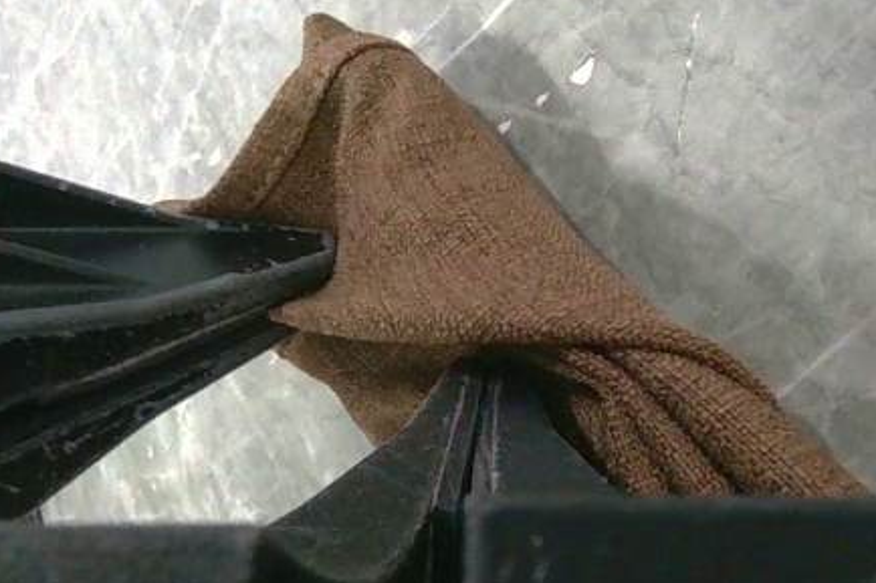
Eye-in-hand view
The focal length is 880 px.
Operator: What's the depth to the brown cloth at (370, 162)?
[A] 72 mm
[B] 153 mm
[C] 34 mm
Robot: B
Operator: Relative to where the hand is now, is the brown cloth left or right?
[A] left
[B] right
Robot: A
